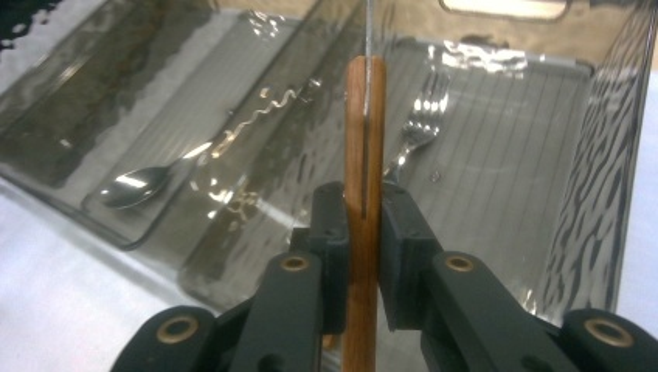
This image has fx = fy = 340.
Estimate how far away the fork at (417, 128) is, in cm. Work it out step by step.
True span ≈ 2.5 cm
Opposite edges: (404, 122), (435, 137)
Span in pixels = √((435 − 404)² + (137 − 122)²) = 34 px
Distance = focal length × true span ÷ span in pixels = 340 × 2.5 ÷ 34 = 25.0 cm
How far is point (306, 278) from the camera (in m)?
0.063
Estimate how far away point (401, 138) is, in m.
0.247
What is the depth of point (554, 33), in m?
0.238
